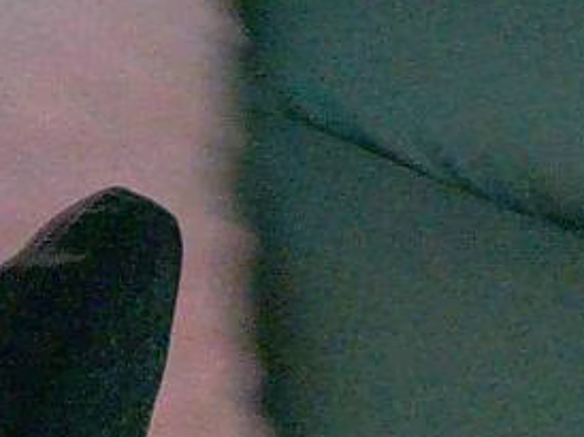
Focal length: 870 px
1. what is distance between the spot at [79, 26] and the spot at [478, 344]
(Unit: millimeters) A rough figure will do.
The vector from the spot at [79, 26] to the spot at [478, 344] has a length of 153 millimeters.
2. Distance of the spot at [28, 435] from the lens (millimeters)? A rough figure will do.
Seen from the camera, the spot at [28, 435] lies at a depth of 66 millimeters.
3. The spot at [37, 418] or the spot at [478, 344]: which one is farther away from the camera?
Out of the spot at [37, 418] and the spot at [478, 344], the one further from the camera is the spot at [478, 344].
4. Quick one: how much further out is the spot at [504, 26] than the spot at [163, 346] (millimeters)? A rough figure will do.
Behind the spot at [163, 346], at a greater camera distance, sits the spot at [504, 26], by 210 millimeters.
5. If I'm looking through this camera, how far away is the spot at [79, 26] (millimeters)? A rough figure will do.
The picture puts the spot at [79, 26] at a depth of 263 millimeters.
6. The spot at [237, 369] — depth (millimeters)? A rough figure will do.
The estimated depth of the spot at [237, 369] from the camera is 231 millimeters.
